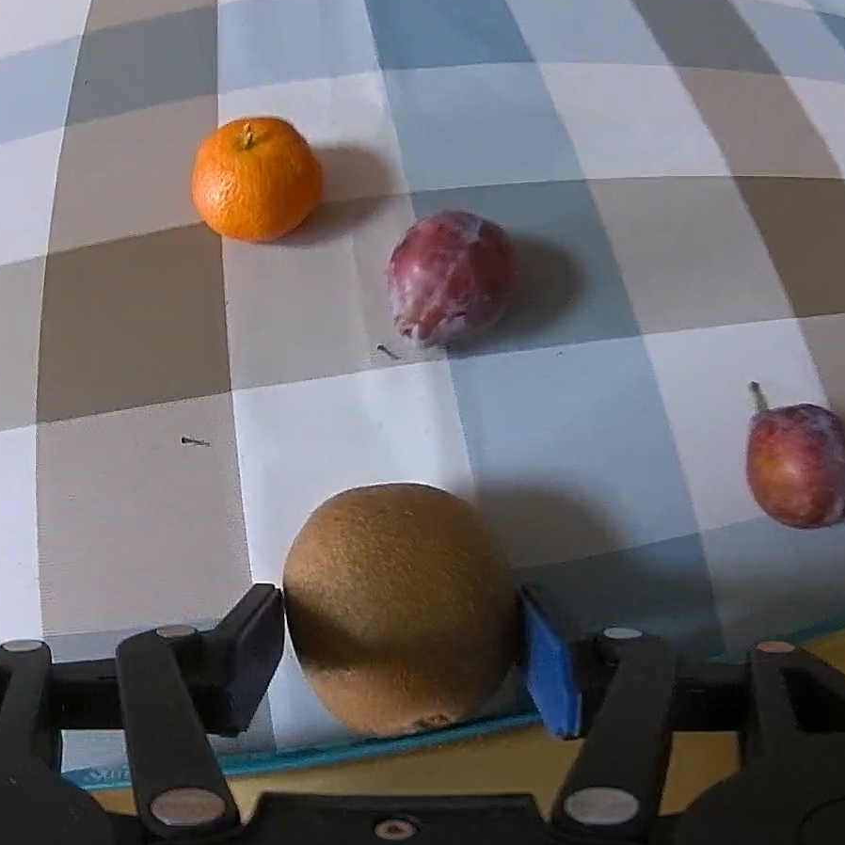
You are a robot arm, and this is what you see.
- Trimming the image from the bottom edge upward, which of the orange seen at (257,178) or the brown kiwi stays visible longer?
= the orange
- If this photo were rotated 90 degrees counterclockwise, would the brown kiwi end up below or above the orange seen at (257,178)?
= above
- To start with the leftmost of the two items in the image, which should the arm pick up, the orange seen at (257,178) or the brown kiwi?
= the orange
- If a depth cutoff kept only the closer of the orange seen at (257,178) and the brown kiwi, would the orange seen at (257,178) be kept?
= no
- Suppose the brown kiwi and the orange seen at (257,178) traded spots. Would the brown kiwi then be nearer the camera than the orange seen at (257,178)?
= no
